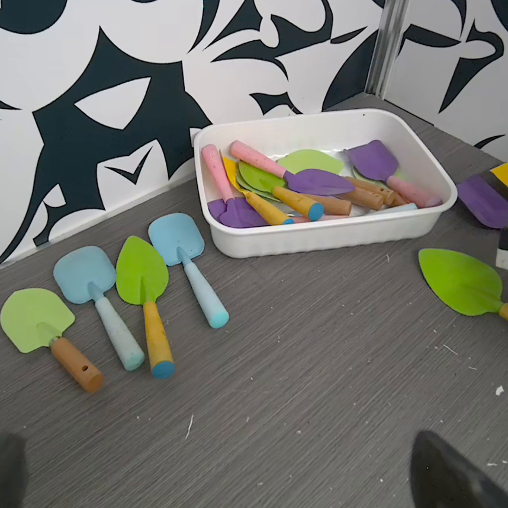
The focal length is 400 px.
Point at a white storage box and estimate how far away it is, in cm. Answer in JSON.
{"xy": [333, 131], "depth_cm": 70.8}
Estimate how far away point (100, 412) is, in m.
0.430
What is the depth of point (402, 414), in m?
0.419
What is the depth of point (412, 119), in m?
0.799
